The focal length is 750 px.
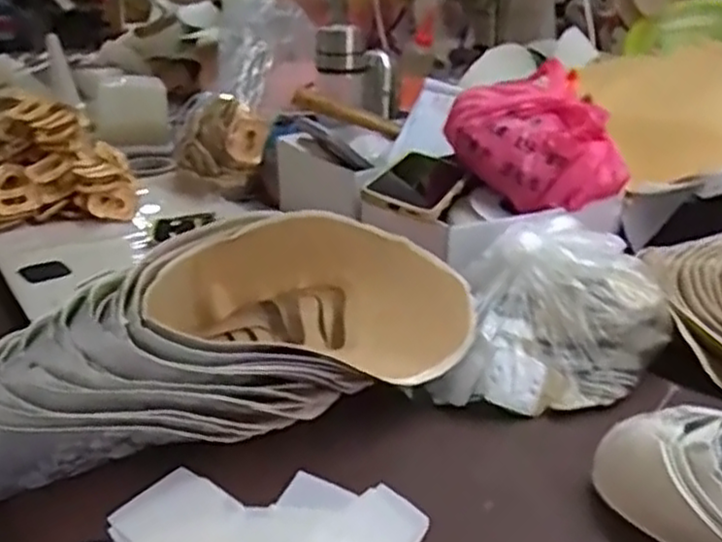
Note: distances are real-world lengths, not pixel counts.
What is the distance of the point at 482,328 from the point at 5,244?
2.104 ft

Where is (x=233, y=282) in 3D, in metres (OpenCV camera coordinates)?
(-0.103, 0.009, 0.601)

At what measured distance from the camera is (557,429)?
0.57 m

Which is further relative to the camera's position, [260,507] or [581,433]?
[581,433]

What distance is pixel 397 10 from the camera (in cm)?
122.8

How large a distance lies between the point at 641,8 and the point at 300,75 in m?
0.52

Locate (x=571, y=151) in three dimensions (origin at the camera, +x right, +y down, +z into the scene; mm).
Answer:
(206, -118, 734)

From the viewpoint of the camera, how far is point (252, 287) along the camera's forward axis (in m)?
0.61

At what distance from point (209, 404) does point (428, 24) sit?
890mm

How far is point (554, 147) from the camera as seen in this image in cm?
73.9

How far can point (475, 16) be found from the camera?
1.26m

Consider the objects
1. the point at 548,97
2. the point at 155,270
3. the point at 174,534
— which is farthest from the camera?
the point at 548,97

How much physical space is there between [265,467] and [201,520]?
6.1cm

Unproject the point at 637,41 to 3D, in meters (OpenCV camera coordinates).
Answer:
(0.416, -0.345, 1.125)

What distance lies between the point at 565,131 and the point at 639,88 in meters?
0.30

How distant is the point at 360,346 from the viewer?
23.71 inches

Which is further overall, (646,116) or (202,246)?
(646,116)

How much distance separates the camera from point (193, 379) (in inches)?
19.88

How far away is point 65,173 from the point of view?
2.966 ft

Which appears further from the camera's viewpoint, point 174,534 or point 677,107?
point 677,107

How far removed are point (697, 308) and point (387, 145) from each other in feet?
1.53

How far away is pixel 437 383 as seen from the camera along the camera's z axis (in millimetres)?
586

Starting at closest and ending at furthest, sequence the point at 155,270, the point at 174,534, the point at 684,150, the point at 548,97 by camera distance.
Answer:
1. the point at 174,534
2. the point at 155,270
3. the point at 548,97
4. the point at 684,150
